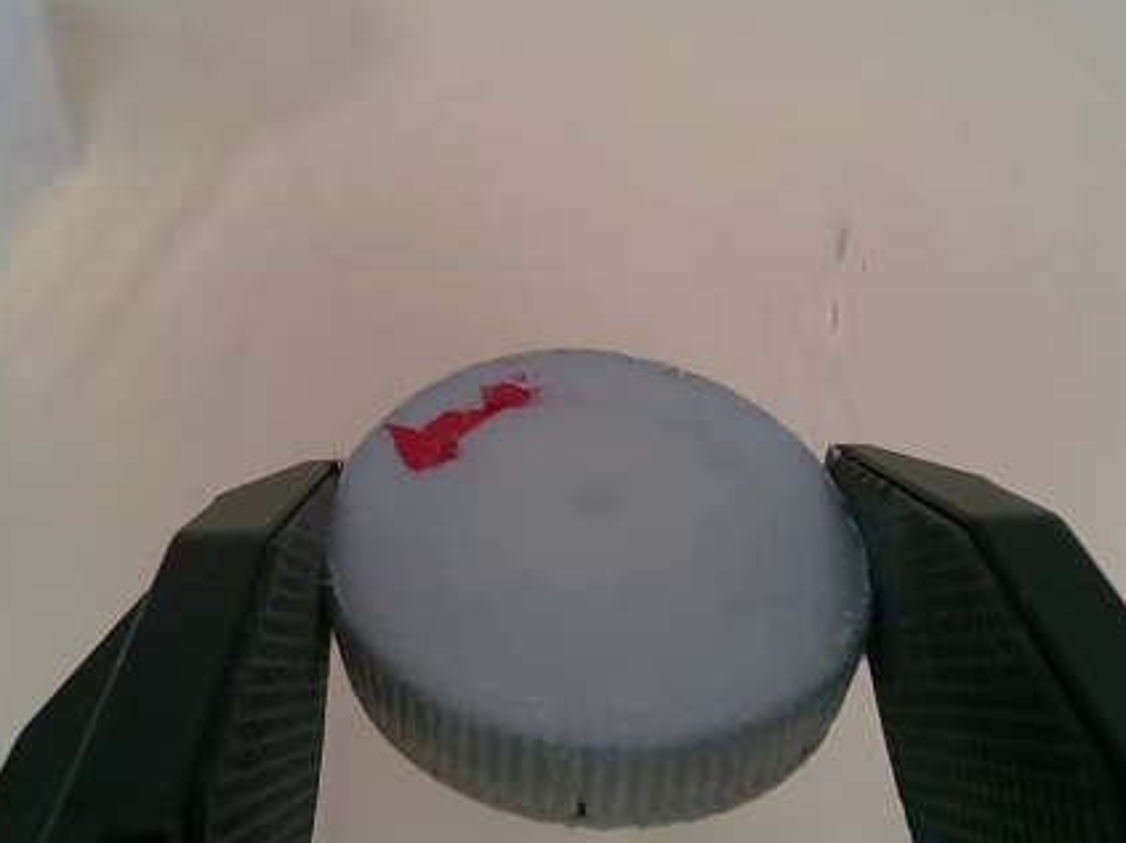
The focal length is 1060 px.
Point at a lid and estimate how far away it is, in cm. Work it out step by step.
Position in the image: (592, 573)
Edges: (334, 589), (869, 589)
Apparent size = 869 − 334 = 535 px
True size ≈ 4.5 cm
Depth = focal length × true size / apparent size = 1060 × 4.5 / 535 = 8.9 cm
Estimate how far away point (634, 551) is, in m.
0.089
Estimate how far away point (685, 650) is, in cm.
8.1
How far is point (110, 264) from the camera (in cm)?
22.3
